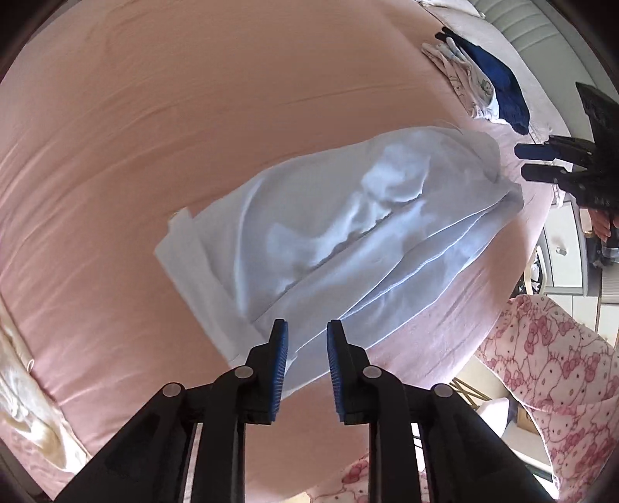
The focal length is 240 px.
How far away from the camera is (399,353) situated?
20.5cm

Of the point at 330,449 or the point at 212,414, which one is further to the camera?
the point at 330,449

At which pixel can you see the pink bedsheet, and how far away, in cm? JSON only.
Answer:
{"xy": [174, 116], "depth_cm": 16.0}

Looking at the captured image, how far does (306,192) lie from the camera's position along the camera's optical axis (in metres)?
0.175

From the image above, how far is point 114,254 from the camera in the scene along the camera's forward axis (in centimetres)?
14.8

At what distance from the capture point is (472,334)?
9.13 inches

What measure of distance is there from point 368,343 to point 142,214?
8.48 inches

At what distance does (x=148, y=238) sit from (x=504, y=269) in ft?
1.359

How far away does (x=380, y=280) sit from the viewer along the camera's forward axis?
0.182 meters

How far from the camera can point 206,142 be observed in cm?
16.7

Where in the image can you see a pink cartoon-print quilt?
(560, 387)

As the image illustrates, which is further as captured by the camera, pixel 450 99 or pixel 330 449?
pixel 450 99

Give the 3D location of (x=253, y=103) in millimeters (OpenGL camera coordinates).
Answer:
(-47, 143, -176)

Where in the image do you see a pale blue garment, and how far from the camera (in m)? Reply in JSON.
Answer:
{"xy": [348, 240], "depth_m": 0.179}

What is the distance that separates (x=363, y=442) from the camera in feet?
0.639

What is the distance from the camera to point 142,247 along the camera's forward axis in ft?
0.508

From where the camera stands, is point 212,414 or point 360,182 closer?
point 212,414

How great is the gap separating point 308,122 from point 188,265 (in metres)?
0.157

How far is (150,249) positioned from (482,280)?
1.149 feet

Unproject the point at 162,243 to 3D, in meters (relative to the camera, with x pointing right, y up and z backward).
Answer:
(-0.108, 0.015, -0.157)
